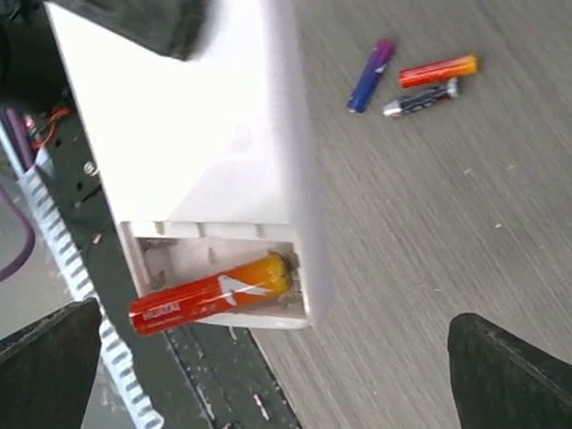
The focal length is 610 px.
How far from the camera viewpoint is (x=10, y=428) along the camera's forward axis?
0.326 feet

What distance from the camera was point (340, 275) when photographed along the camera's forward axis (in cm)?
37.6

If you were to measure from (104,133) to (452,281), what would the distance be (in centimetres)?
25.2

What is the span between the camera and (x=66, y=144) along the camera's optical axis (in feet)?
1.529

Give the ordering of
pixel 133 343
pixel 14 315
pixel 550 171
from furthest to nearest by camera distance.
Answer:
pixel 14 315 → pixel 133 343 → pixel 550 171

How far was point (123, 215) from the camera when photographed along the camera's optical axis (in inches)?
6.00

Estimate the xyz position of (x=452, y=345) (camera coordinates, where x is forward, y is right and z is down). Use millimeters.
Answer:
(145, 40, 32)

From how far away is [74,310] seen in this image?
5.32 inches

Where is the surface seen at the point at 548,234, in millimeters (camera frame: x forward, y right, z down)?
(322, 140, 11)

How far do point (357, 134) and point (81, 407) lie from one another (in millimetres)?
266

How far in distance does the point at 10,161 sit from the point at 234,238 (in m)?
0.425

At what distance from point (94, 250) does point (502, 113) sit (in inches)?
12.01

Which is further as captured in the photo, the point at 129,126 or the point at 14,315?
the point at 14,315

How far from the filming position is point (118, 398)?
457mm

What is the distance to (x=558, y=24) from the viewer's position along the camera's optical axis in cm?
31.9

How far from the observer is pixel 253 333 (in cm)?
40.4

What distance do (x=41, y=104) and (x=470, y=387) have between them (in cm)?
39.9

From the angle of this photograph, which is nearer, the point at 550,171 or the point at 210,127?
the point at 210,127

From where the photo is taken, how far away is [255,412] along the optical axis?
1.329 feet

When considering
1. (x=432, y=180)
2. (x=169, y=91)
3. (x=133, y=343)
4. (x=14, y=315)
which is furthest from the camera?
(x=14, y=315)

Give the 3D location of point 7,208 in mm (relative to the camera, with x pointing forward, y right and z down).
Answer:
(507, -234, -4)

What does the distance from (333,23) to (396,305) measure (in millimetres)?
175

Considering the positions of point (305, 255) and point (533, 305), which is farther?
point (533, 305)
